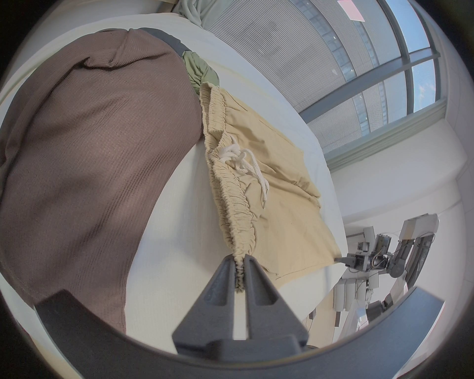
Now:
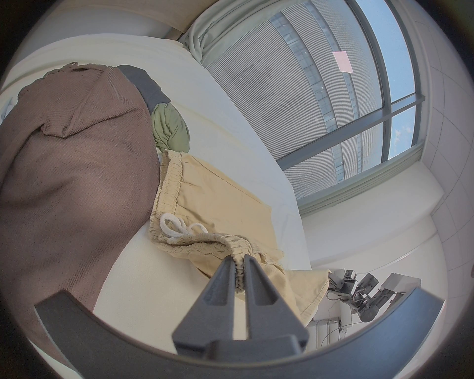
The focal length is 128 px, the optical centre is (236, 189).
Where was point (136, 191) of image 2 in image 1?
[186, 111]
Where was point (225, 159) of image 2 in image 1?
[252, 103]
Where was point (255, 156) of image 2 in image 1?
[277, 106]
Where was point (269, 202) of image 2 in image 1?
[299, 148]
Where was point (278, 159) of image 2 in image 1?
[299, 112]
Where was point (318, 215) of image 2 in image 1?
[345, 171]
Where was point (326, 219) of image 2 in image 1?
[353, 175]
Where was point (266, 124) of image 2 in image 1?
[281, 77]
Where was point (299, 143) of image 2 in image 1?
[318, 94]
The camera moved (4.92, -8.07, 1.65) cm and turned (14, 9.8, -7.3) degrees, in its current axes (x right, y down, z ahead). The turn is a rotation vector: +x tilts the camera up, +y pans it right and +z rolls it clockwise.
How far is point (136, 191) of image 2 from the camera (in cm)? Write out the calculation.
Same point in image 1: (186, 111)
Lens distortion: too large to triangulate
Depth by eye ≈ 14.3 cm
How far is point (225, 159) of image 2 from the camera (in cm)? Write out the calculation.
Same point in image 1: (252, 103)
Lens distortion: too large to triangulate
Depth by eye ≈ 41.7 cm
